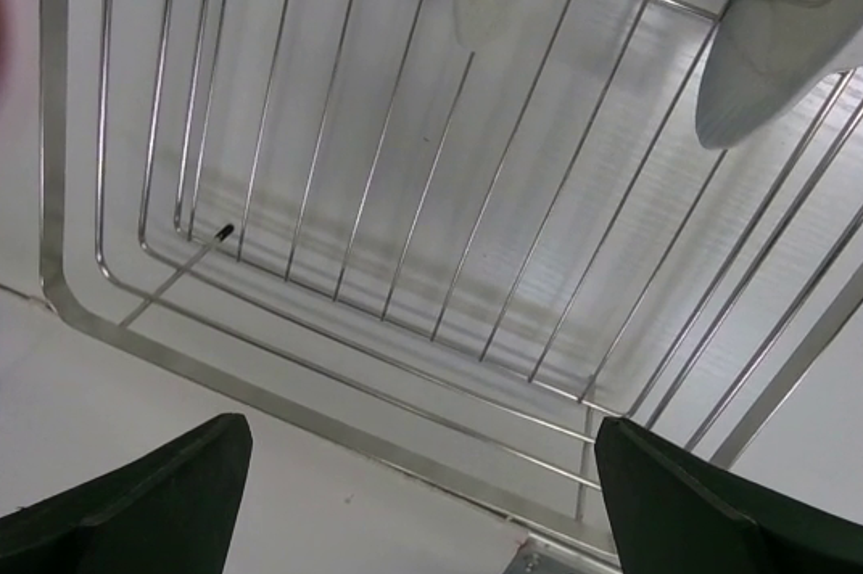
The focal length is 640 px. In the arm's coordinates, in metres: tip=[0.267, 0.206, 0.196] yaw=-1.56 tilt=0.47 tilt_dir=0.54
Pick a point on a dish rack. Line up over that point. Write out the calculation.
Dish rack: at (490, 251)
Where the gripper would land: (517, 207)
Offset right in the picture ≈ -0.013 m
Offset up in the picture ≈ -0.025 m
Picture right, in the arm's axes = (cos(yaw), sin(yaw)) = (cos(-1.56), sin(-1.56)) = (0.011, -1.000)
Picture up, in the arm's axes = (-sin(yaw), cos(yaw)) = (1.000, 0.011)
Move = offset right × picture right + offset up × picture up = -0.013 × (0.011, -1.000) + (-0.025) × (1.000, 0.011) = (-0.025, 0.013) m
New position = tip + move = (0.267, 0.206) + (-0.025, 0.013) = (0.242, 0.219) m
Length of the move = √((-0.025)² + 0.013²) = 0.028 m
Lined up before moving (within 0.02 m)? 0.028 ≥ 0.02, so no
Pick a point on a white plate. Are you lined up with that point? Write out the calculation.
White plate: at (783, 23)
Where the gripper would land: (517, 207)
Offset right in the picture ≈ 0.090 m
Offset up in the picture ≈ 0.087 m
Picture right, in the arm's axes = (cos(yaw), sin(yaw)) = (cos(-1.56), sin(-1.56)) = (0.011, -1.000)
Picture up, in the arm's axes = (-sin(yaw), cos(yaw)) = (1.000, 0.011)
Move = offset right × picture right + offset up × picture up = 0.090 × (0.011, -1.000) + 0.087 × (1.000, 0.011) = (0.088, -0.089) m
New position = tip + move = (0.267, 0.206) + (0.088, -0.089) = (0.355, 0.117) m
Length of the move = √(0.088² + (-0.089)²) = 0.125 m
Lined up (within 0.02 m)? 0.125 ≥ 0.02, so no
